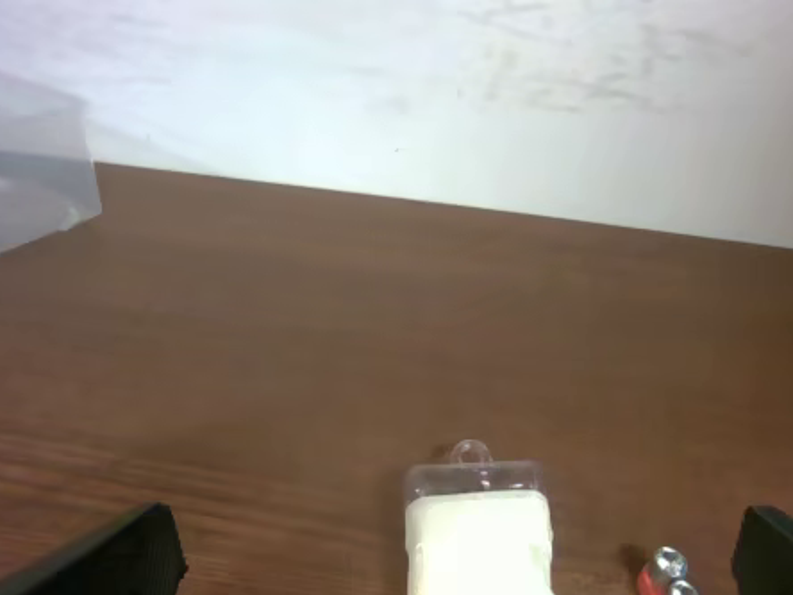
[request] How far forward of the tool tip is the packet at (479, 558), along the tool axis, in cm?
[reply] Something like 10.8 cm.
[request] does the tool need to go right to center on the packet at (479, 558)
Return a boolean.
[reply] true
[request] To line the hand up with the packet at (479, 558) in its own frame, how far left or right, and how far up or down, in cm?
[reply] It's 1.1 cm to the right and 12.2 cm down.
